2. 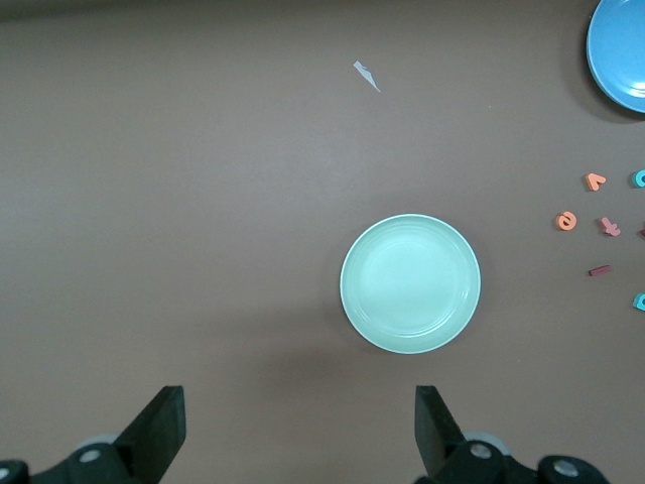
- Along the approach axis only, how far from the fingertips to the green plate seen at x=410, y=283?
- About 40.1 cm.
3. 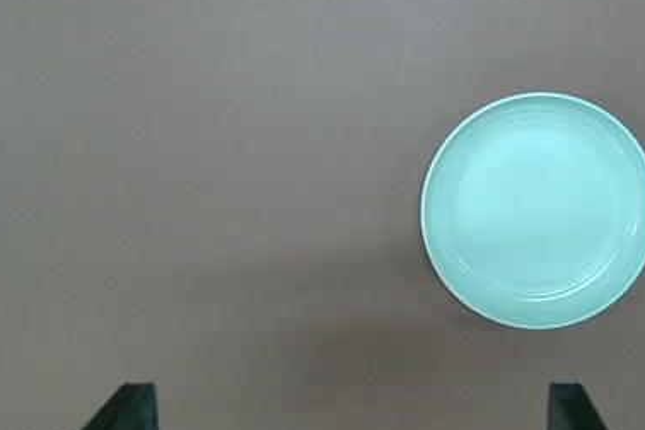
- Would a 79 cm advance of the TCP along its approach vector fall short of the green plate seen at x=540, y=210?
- No.
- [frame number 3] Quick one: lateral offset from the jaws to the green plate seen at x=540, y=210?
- Right: 13.3 cm.
